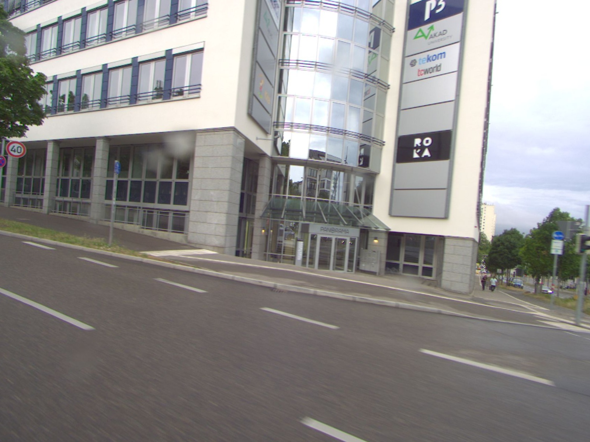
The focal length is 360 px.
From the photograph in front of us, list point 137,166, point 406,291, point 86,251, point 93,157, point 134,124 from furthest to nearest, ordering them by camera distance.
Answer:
1. point 93,157
2. point 137,166
3. point 134,124
4. point 406,291
5. point 86,251

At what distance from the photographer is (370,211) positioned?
23807 millimetres

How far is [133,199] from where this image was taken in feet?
70.6

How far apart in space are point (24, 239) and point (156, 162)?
12.2 metres

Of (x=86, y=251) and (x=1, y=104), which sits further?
(x=1, y=104)

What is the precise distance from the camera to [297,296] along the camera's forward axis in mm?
9022

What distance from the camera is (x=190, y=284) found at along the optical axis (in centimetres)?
842

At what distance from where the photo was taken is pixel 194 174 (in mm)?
16354

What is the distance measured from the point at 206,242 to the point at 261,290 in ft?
24.4

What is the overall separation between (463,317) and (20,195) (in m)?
27.4

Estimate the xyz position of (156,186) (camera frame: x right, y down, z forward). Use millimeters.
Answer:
(-7858, -1861, 20604)

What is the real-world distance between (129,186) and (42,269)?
49.8 feet

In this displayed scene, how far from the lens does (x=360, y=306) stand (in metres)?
9.01

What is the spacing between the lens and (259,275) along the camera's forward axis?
10966mm

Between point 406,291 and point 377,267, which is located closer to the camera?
point 406,291

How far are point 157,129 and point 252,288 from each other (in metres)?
11.8

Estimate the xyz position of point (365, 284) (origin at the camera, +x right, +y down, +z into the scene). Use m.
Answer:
(2.59, 2.23, 13.29)

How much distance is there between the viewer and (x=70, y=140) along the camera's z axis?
21.5 m

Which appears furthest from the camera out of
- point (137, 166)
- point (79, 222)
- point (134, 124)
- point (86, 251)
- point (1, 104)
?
point (137, 166)

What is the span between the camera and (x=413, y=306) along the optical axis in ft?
32.0

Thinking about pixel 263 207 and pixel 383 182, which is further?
pixel 383 182

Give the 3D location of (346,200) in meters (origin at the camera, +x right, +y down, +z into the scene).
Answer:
(3.70, -1.42, 26.24)

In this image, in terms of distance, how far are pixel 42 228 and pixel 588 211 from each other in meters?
20.2
